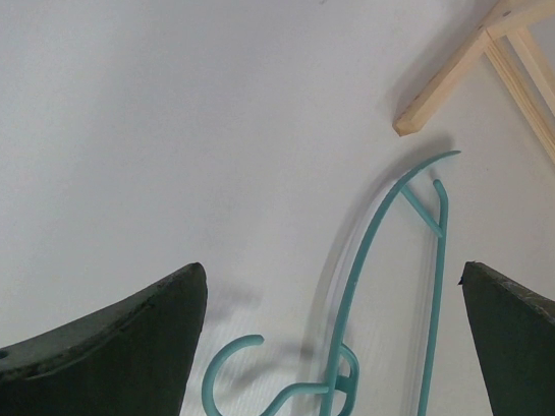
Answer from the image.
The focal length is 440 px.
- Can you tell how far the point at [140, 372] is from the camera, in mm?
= 104
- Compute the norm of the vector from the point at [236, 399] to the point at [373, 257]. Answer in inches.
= 5.4
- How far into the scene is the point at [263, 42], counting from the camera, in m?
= 0.300
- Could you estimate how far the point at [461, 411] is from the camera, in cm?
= 36.2
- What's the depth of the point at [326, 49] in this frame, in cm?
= 31.9
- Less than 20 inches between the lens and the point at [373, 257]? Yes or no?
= Yes
